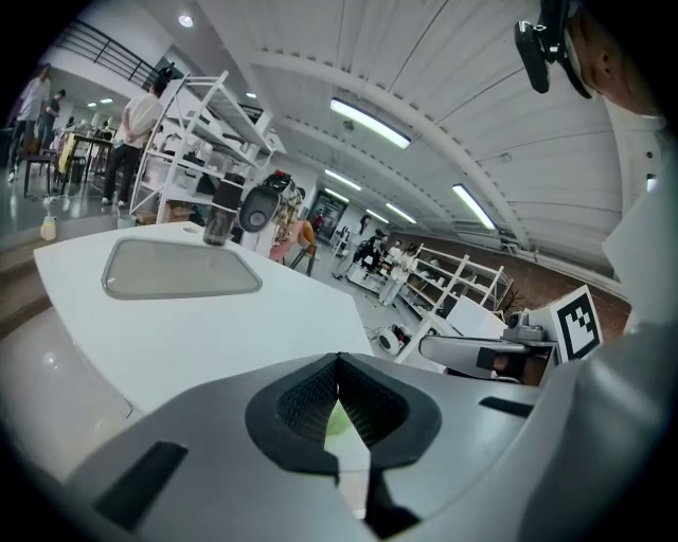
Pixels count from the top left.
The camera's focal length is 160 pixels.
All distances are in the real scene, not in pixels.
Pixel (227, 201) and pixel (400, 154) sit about 333 cm from each other.
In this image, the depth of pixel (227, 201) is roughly 43 cm.
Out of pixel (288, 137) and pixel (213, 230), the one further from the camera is pixel (288, 137).
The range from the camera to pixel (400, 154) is 254 cm.
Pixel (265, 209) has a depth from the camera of 130 cm.
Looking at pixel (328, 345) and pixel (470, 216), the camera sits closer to pixel (328, 345).
